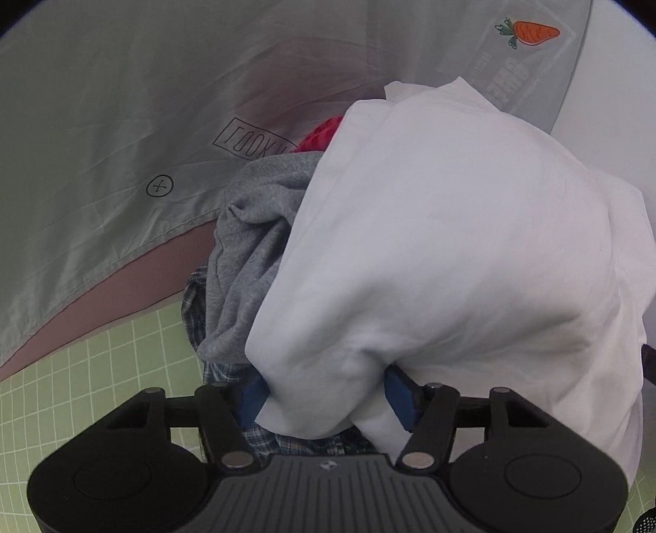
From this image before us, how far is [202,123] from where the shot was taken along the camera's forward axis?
22.8cm

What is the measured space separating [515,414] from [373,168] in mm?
113

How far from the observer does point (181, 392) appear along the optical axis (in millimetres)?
259

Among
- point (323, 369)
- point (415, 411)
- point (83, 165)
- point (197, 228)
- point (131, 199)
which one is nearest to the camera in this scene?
point (415, 411)

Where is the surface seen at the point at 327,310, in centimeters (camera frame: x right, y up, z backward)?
(0.1, -0.5, -11.4)

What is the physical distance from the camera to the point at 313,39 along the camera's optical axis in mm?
192

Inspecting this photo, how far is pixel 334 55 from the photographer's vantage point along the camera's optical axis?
0.21 meters

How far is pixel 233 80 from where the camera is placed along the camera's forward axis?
20.3 cm

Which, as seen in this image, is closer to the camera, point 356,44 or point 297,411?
point 297,411

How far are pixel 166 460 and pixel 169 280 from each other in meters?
0.31

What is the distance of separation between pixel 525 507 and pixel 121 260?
37.2 cm

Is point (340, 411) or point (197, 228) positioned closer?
point (340, 411)

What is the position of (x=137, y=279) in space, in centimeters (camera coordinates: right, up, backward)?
(-21.6, 2.1, -30.4)

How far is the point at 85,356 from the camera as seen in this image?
0.27m

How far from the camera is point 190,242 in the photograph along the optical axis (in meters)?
0.31

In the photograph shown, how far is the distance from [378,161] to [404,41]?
215mm

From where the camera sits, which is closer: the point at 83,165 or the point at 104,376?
the point at 83,165

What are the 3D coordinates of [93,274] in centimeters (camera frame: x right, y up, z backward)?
(-26.6, 2.5, -27.6)

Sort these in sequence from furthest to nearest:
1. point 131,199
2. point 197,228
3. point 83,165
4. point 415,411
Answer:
point 197,228, point 131,199, point 83,165, point 415,411

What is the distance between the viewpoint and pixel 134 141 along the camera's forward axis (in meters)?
0.21

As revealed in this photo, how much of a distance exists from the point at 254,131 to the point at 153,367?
25.4 cm

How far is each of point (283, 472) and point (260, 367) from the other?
7.2cm

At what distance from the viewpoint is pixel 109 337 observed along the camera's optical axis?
11.32 inches
